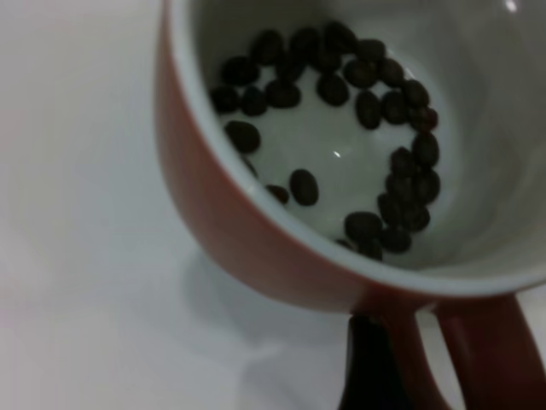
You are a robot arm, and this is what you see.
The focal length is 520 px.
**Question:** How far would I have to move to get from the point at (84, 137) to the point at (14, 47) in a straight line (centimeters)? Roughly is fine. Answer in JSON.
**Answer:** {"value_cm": 4}

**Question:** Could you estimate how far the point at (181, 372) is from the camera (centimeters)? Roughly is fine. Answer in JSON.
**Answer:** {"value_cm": 16}

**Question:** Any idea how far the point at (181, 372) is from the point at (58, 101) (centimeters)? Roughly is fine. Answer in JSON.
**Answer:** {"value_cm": 9}

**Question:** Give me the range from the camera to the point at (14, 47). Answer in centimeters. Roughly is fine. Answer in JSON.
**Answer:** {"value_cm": 16}

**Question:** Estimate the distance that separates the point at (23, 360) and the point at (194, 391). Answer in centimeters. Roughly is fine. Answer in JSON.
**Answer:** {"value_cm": 5}

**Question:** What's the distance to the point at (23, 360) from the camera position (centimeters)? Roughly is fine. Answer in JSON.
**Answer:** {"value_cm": 15}

